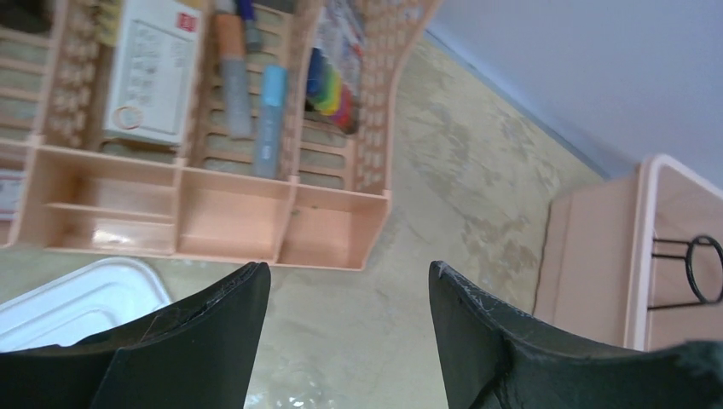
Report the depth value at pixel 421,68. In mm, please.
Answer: Around 454mm.
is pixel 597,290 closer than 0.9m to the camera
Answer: yes
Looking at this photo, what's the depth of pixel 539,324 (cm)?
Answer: About 8.5cm from the camera.
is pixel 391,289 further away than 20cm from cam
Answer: yes
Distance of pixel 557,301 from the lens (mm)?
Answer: Estimated at 436mm.
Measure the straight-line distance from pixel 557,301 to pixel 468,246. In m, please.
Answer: Looks like 0.123m.
